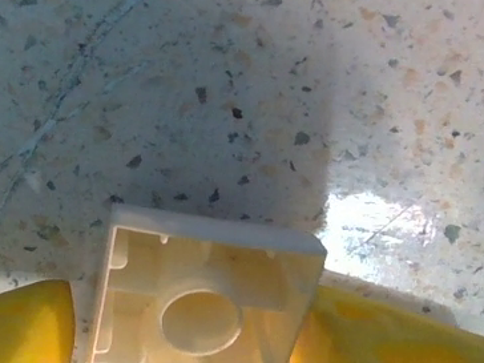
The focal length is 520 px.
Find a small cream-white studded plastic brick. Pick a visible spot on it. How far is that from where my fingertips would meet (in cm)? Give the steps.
Where the fingertips would meet: pixel (179, 310), depth ≈ 9.3 cm
Small cream-white studded plastic brick: pixel (204, 301), depth ≈ 8.4 cm
Ahead = object depth − fingertip depth = 8.4 − 9.3 = -0.9 cm
Right of the fingertips ≈ 0.4 cm
Down from the fingertips ≈ -0.5 cm
Straight-line distance = √(ahead² + right² + down²) = √((-0.9)² + 0.4² + (-0.5)²) = 1.1 cm
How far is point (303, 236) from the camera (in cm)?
8.4
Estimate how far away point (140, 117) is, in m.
0.090
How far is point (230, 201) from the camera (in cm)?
9.7
